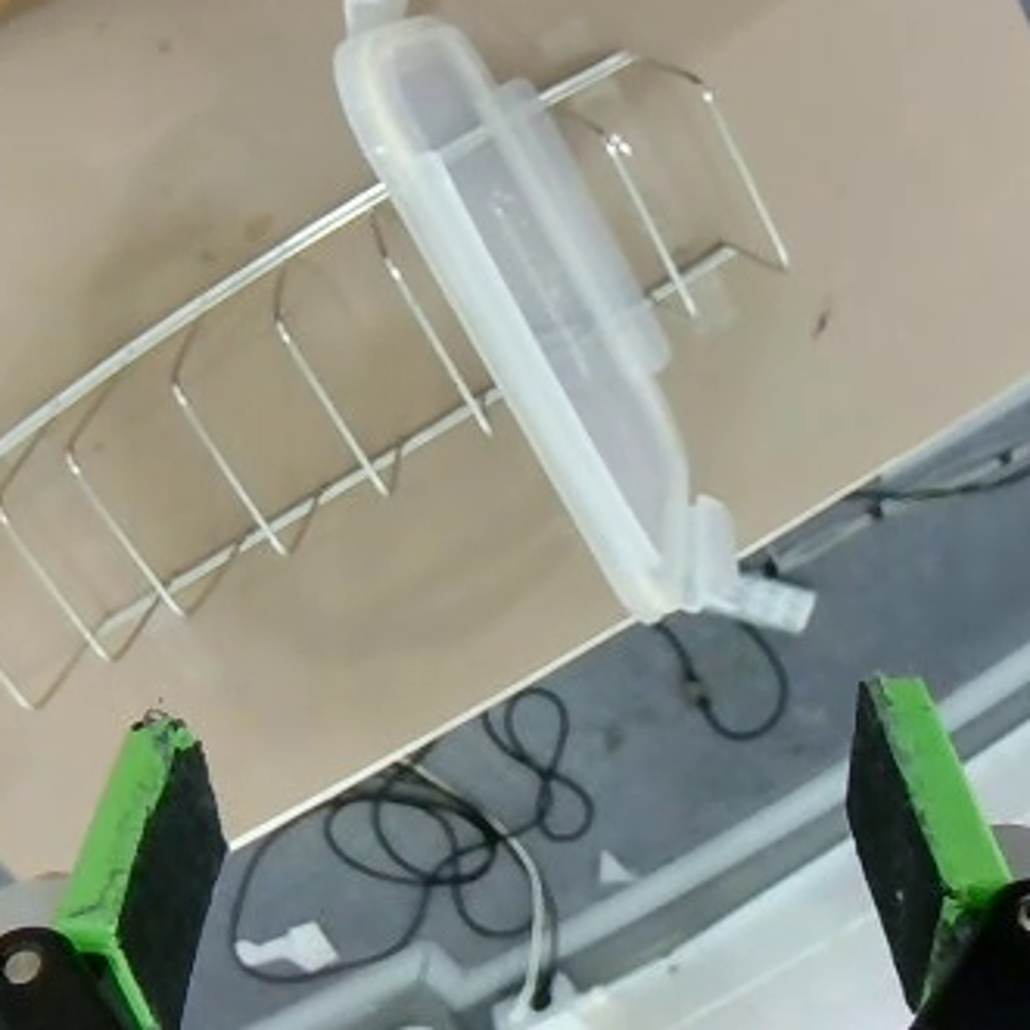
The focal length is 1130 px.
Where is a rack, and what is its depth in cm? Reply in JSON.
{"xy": [269, 527], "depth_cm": 43.7}
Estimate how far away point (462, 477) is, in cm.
44.1
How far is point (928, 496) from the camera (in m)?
1.46
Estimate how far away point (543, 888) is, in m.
1.57
